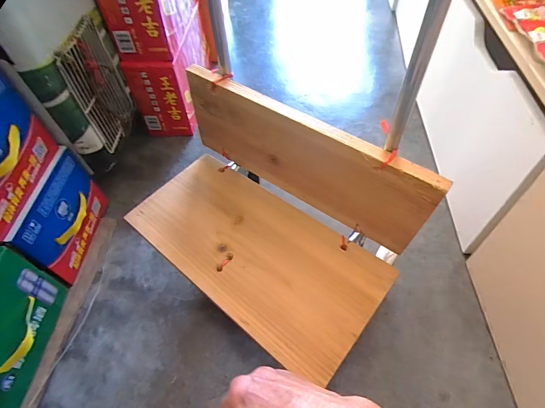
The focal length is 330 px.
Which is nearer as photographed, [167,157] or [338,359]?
[338,359]

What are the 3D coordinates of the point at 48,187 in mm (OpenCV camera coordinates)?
(-392, -29, 584)

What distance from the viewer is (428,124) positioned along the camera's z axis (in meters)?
0.824

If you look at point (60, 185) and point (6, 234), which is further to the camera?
point (60, 185)

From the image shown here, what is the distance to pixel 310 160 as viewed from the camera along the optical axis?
40.5 centimetres

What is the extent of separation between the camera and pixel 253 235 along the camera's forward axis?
45.3cm

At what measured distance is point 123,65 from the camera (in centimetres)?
72.7

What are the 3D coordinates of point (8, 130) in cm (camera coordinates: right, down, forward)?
(-40.5, -11.2, 50.9)

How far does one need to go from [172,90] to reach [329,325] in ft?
2.129

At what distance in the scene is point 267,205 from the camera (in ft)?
1.573

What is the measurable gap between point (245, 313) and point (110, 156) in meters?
0.494

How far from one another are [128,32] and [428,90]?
0.699 meters

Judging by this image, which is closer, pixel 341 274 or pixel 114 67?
pixel 341 274

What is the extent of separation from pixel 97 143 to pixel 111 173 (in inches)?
3.39

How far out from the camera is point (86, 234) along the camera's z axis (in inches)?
27.12

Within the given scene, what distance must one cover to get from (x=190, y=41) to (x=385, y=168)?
71.0 cm

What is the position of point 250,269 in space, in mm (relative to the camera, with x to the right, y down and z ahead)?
(-29, 85, 431)

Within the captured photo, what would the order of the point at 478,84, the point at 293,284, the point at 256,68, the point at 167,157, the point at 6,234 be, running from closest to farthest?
the point at 293,284 → the point at 6,234 → the point at 478,84 → the point at 167,157 → the point at 256,68

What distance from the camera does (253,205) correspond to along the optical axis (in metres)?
0.480

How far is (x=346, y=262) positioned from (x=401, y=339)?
0.238 metres

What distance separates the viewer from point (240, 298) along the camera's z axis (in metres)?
0.404

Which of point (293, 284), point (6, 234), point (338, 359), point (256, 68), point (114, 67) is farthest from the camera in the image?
point (256, 68)

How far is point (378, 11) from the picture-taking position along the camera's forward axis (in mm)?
1219
